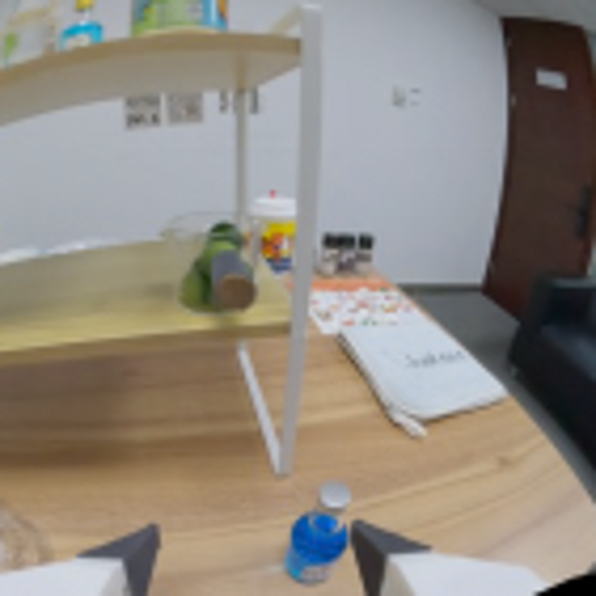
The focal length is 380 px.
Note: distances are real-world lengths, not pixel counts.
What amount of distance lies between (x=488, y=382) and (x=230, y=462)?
34.2 cm

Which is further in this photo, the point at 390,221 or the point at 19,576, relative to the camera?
the point at 390,221

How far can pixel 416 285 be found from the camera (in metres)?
2.675

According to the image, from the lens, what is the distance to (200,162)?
1874 millimetres

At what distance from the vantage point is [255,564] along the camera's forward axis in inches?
8.67

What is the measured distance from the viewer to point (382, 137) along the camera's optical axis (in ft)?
6.959

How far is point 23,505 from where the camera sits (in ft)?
0.721

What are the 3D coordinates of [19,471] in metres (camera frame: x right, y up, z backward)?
(-0.267, -0.160, -0.251)

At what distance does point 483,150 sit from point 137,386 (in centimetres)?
284.7

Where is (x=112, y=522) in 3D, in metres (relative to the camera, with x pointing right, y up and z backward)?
(-0.148, -0.180, -0.231)

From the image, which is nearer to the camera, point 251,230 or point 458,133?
point 251,230

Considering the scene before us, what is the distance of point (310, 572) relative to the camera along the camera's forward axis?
0.653ft

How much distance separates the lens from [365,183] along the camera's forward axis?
2.223 metres

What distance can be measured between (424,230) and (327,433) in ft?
7.882

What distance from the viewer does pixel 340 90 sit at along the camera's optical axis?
75.55 inches

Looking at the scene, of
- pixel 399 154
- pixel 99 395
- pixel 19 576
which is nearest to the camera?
pixel 19 576

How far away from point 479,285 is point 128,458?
3.144 metres

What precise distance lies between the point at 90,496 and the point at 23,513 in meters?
0.070

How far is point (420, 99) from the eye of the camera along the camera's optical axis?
2.069 m

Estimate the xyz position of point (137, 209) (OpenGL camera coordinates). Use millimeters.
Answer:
(-858, 516, -1862)

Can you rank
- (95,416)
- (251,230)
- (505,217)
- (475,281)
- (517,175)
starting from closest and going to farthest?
(251,230) → (95,416) → (517,175) → (505,217) → (475,281)

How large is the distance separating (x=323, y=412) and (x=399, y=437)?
0.288 ft

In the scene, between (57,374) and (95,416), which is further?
(57,374)
